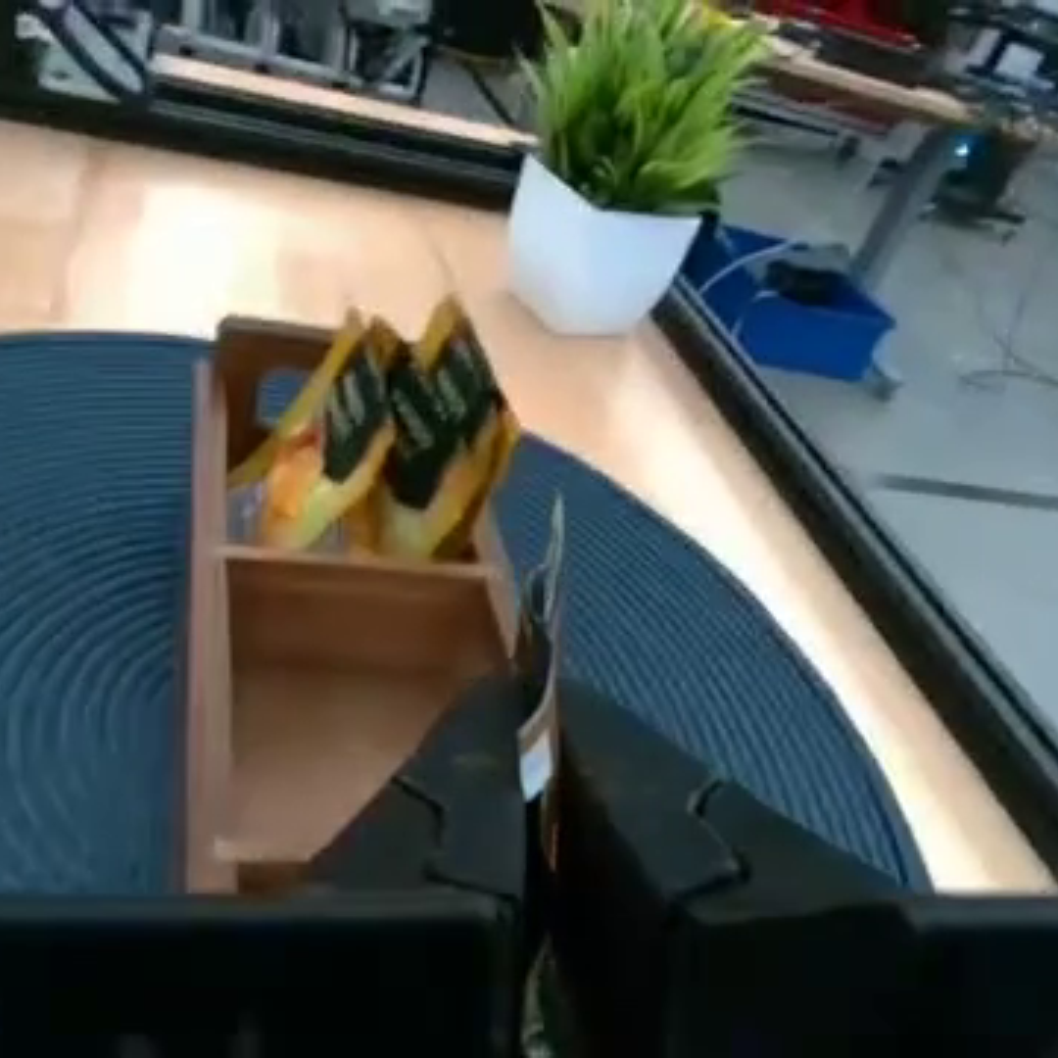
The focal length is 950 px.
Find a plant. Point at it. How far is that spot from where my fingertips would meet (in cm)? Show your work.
Where the fingertips would meet: at (522, 695), depth ≈ 10.9 cm
Plant: at (639, 77), depth ≈ 40.1 cm
Forward = object depth − fingertip depth = 40.1 − 10.9 = 29.2 cm
Right of the fingertips ≈ 7.8 cm
Down from the fingertips ≈ -21.2 cm
Distance = √(forward² + right² + down²) = √(29.2² + 7.8² + (-21.2)²) = 36.9 cm
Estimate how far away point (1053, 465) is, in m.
2.53
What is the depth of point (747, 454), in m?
0.42
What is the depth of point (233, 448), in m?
0.27
